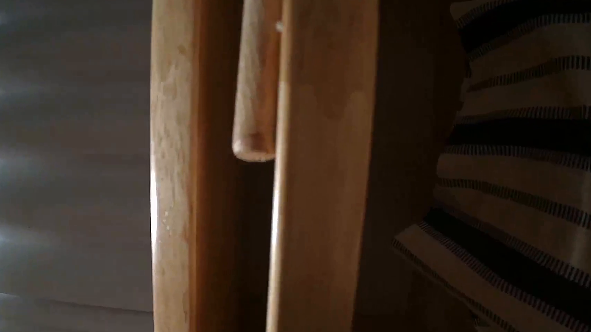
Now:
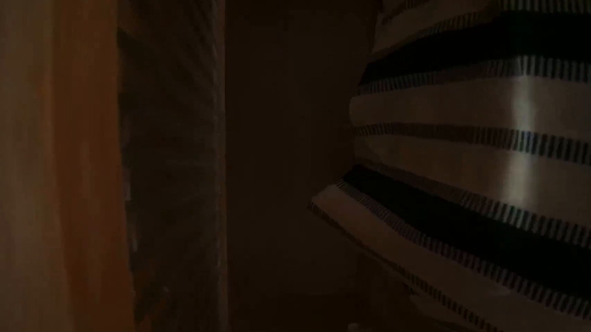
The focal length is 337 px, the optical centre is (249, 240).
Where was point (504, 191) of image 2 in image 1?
[571, 255]
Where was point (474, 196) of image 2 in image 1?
[547, 255]
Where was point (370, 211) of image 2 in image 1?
[453, 253]
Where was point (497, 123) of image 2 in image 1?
[570, 203]
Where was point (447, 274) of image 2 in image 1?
[520, 313]
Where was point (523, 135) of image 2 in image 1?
[588, 215]
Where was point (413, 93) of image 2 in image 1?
[499, 161]
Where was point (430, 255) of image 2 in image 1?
[507, 297]
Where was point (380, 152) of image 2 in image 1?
[463, 203]
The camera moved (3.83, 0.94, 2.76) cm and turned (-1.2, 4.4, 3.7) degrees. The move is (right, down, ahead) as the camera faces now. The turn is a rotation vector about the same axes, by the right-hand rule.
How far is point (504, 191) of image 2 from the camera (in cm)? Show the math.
Same point in image 1: (571, 255)
Lens distortion: too large to triangulate
Depth by eye ≈ 8.4 cm
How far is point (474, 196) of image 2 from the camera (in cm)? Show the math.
Same point in image 1: (547, 255)
Lens distortion: too large to triangulate
Depth by eye ≈ 9.4 cm
